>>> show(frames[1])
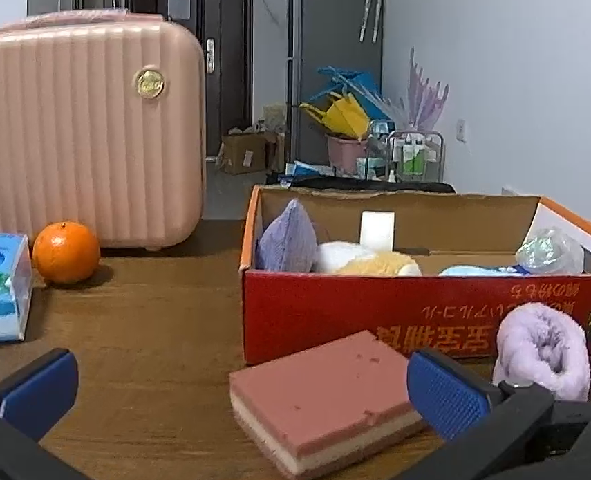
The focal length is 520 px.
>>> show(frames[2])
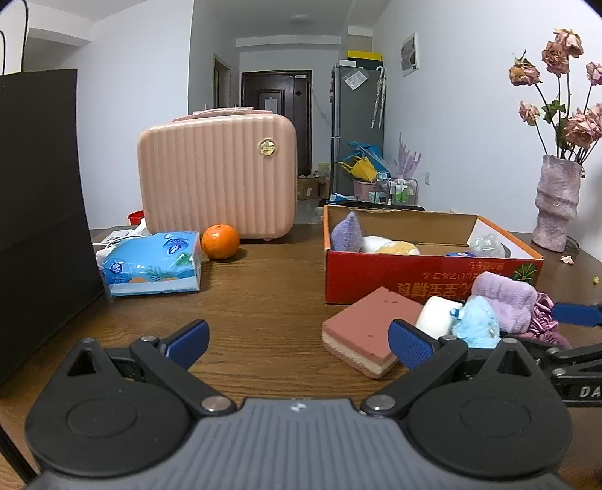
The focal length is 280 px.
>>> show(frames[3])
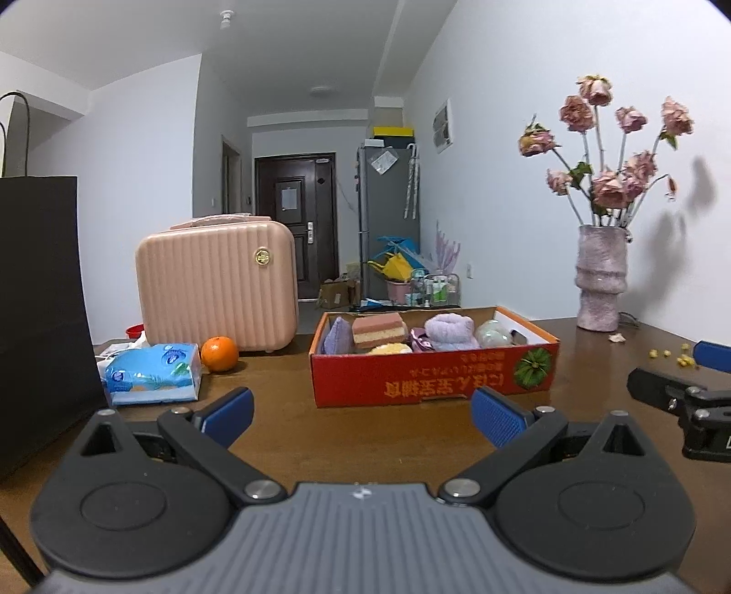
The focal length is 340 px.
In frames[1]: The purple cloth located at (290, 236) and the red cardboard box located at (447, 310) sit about twelve centimetres from each other.
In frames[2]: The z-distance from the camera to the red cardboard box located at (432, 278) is thirty-one centimetres.
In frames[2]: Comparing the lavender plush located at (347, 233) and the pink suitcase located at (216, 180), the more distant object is the pink suitcase.
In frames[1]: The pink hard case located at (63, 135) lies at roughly forty-six centimetres from the camera.
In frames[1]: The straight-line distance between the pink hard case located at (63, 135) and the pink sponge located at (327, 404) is thirty-seven centimetres.
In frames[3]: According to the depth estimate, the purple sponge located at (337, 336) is forty-five centimetres from the camera.
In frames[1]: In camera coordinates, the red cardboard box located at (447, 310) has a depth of thirty-three centimetres.
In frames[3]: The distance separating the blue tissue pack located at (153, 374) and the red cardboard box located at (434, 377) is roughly thirty-six centimetres.
